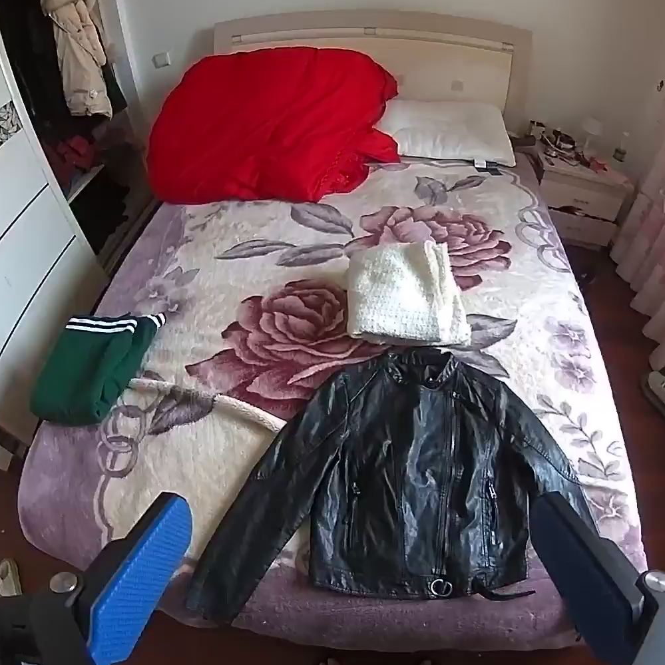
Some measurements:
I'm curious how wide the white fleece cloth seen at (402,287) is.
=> 23.5 centimetres
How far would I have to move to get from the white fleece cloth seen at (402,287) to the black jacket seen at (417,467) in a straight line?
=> 36.8 centimetres
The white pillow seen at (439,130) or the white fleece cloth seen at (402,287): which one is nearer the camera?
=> the white fleece cloth
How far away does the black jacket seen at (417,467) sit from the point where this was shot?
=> 68.8 centimetres
